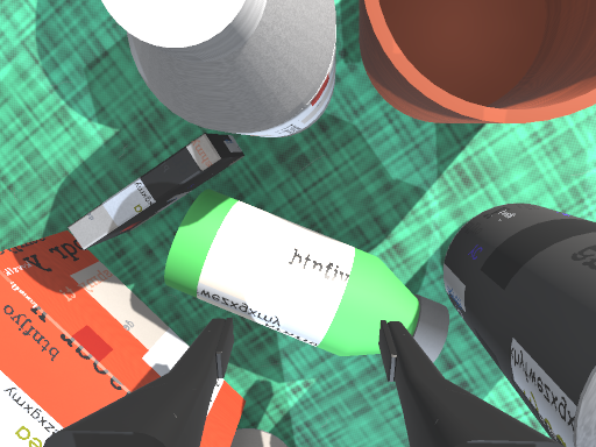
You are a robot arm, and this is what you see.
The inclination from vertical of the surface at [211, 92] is 32°.
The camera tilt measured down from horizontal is 78°.
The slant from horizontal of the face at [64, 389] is 0°.
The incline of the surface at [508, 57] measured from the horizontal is 0°.
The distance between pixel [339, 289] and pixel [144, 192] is 0.09m.
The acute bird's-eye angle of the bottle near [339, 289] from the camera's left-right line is 21°.
